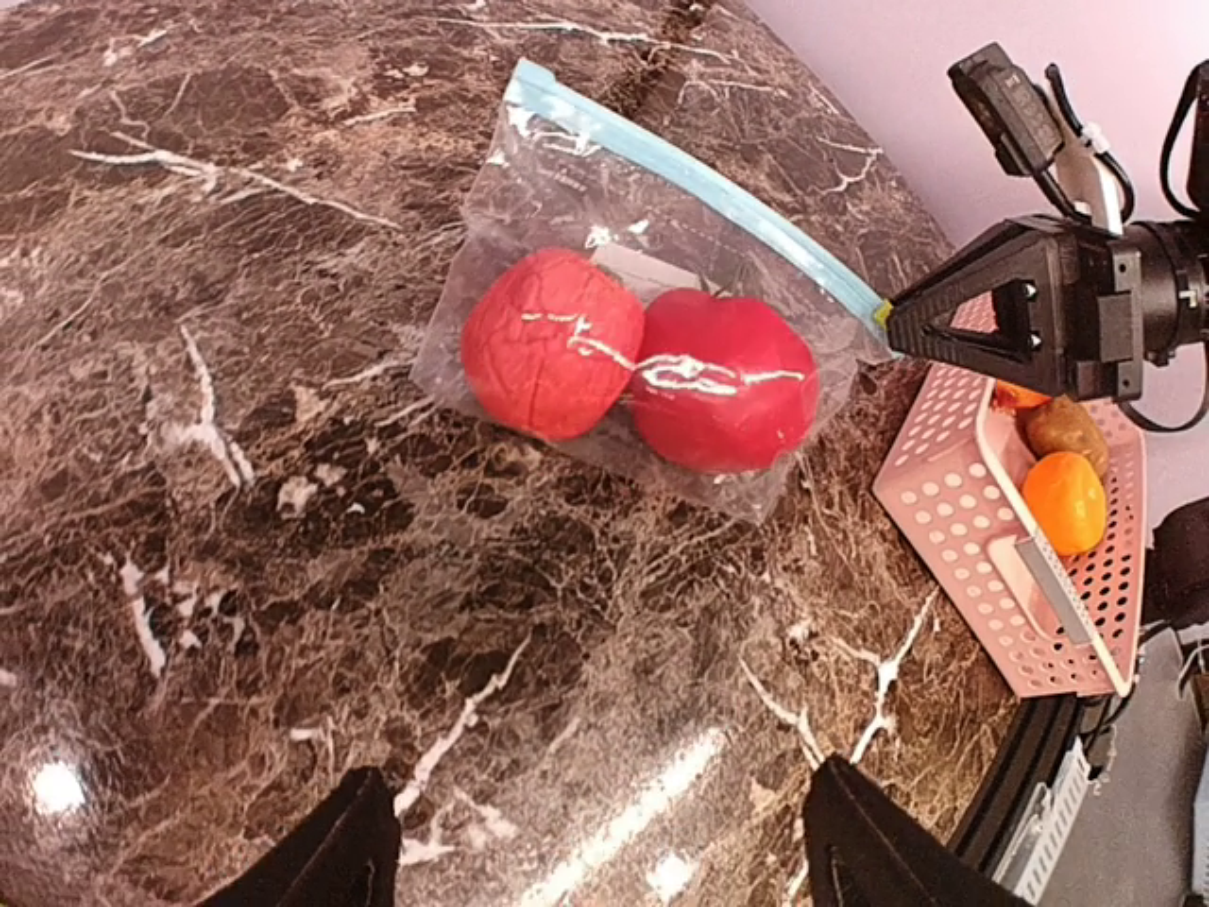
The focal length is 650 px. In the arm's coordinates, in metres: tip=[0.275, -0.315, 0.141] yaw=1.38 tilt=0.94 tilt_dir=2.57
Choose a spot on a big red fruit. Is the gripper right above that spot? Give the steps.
Big red fruit: at (724, 386)
Spot straight below the gripper: (429, 761)
Offset right in the picture ≈ 0.082 m
Offset up in the picture ≈ 0.127 m
Picture right, in the arm's axes = (cos(yaw), sin(yaw)) = (cos(1.38), sin(1.38)) = (0.190, 0.982)
Picture up, in the arm's axes = (-sin(yaw), cos(yaw)) = (-0.982, 0.190)
Move = offset right × picture right + offset up × picture up = 0.082 × (0.190, 0.982) + 0.127 × (-0.982, 0.190) = (-0.109, 0.105) m
Target = tip + move = (0.275, -0.315) + (-0.109, 0.105) = (0.166, -0.210) m
Length of the move = √((-0.109)² + 0.105²) = 0.151 m
Lined up (within 0.02 m)? 0.151 ≥ 0.02, so no
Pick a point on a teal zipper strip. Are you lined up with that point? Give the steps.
Teal zipper strip: at (535, 89)
Spot straight below the gripper: (429, 761)
Offset right in the picture ≈ -0.006 m, ignoring height (the point only appears right of the landing spot because of the viewpoint)
Offset up in the picture ≈ 0.206 m
Picture right, in the arm's axes = (cos(yaw), sin(yaw)) = (cos(1.38), sin(1.38)) = (0.190, 0.982)
Picture up, in the arm's axes = (-sin(yaw), cos(yaw)) = (-0.982, 0.190)
Move = offset right × picture right + offset up × picture up = -0.006 × (0.190, 0.982) + 0.206 × (-0.982, 0.190) = (-0.203, 0.033) m
Target = tip + move = (0.275, -0.315) + (-0.203, 0.033) = (0.072, -0.282) m
Length of the move = √((-0.203)² + 0.033²) = 0.206 m
Lined up (within 0.02 m)? 0.206 ≥ 0.02, so no
